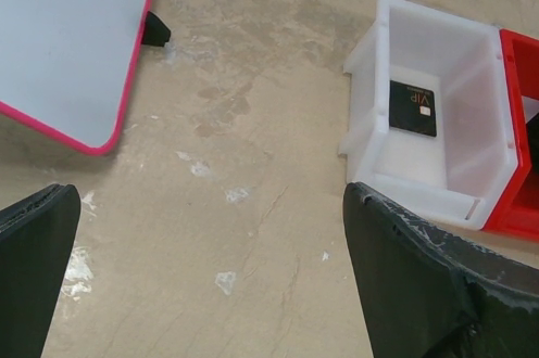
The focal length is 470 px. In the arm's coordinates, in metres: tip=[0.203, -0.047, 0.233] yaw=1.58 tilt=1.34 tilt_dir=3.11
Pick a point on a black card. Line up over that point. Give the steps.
Black card: pixel (413, 117)
Going straight down, the gripper lands at: (158, 297)
Offset right in the image ≈ 0.232 m
Offset up in the image ≈ 0.171 m
Image right, in the arm's axes = (cos(yaw), sin(yaw)) = (cos(1.58), sin(1.58)) = (-0.009, 1.000)
Image up, in the arm's axes = (-sin(yaw), cos(yaw)) = (-1.000, -0.009)
Move = offset right * image right + offset up * image up = 0.232 * (-0.009, 1.000) + 0.171 * (-1.000, -0.009) = (-0.173, 0.230) m
Target = tip + move = (0.203, -0.047) + (-0.173, 0.230) = (0.030, 0.183) m
Length of the move = sqrt((-0.173)^2 + 0.230^2) = 0.288 m
Lined up to begin with (within 0.02 m)? 0.288 >= 0.02, so no
